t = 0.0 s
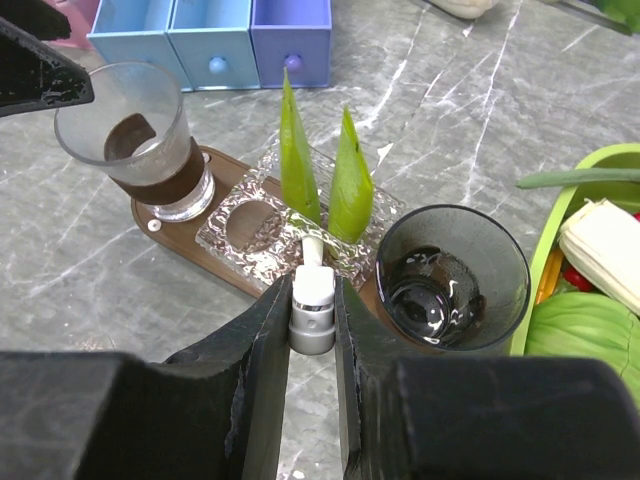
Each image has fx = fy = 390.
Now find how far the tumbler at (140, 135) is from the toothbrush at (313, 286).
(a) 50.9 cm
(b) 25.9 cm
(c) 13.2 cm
(b) 25.9 cm
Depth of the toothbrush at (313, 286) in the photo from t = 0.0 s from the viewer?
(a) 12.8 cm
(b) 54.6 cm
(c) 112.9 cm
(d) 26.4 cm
(a) 12.8 cm
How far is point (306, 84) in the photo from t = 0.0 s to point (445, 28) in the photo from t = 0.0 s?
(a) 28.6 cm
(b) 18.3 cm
(b) 18.3 cm
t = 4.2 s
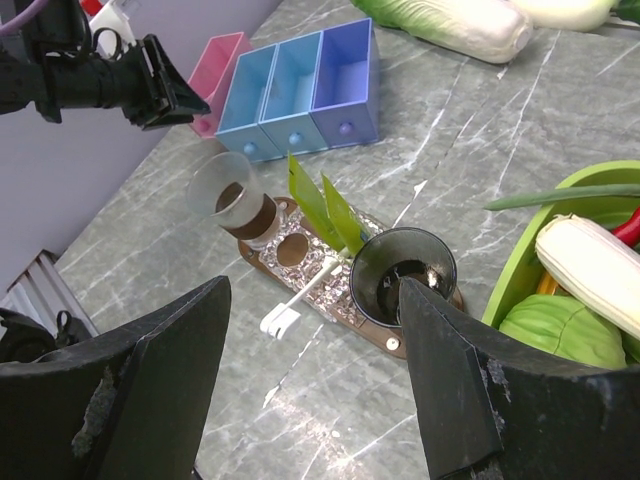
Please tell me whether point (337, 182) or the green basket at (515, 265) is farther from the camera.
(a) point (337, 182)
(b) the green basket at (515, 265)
(a) point (337, 182)
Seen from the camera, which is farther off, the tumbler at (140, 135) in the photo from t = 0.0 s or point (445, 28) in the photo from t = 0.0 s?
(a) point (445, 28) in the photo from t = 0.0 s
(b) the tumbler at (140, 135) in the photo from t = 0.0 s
(a) point (445, 28) in the photo from t = 0.0 s
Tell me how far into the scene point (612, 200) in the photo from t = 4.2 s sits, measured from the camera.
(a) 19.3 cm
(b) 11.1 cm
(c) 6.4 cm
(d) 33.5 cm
(d) 33.5 cm
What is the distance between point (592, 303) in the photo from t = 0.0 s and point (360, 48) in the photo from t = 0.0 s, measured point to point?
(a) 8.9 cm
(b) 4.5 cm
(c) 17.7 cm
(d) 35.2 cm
(d) 35.2 cm
